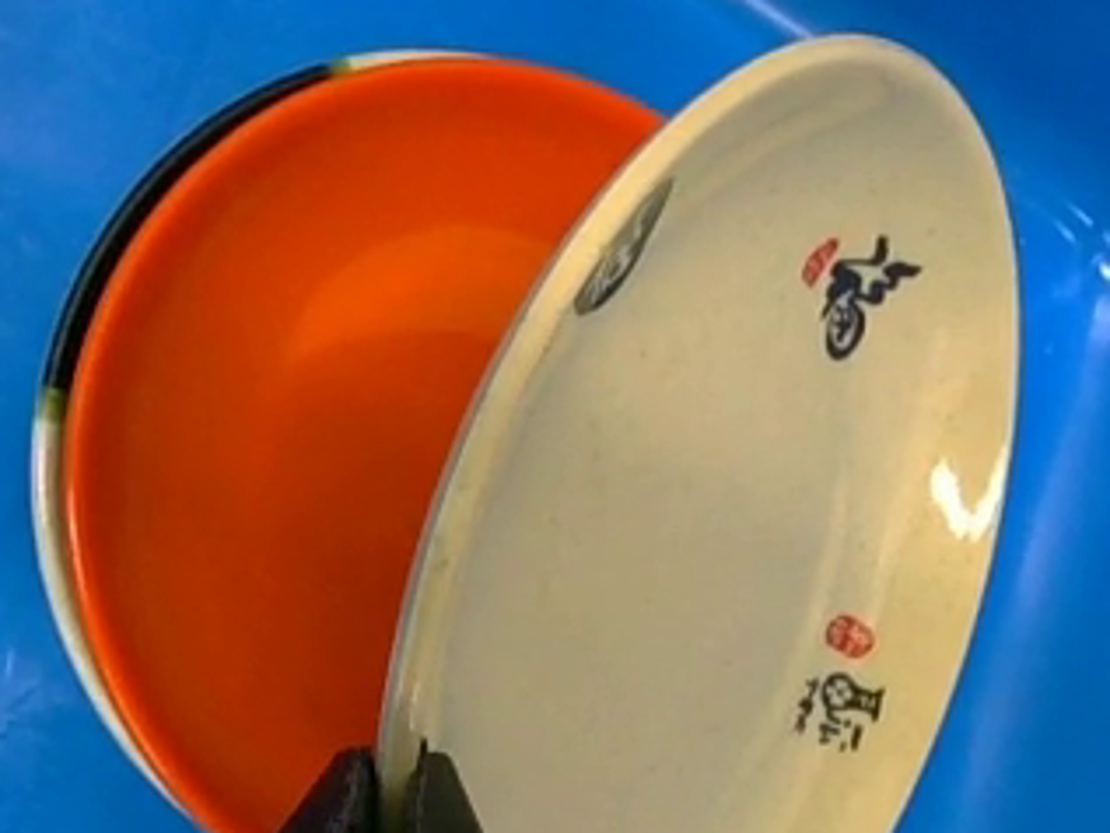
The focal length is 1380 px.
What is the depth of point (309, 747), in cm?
23.1
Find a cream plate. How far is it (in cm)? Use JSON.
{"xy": [709, 551], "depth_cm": 18.9}
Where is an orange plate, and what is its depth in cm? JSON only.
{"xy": [302, 316], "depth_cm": 22.5}
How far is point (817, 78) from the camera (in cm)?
15.5
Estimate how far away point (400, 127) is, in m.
0.225
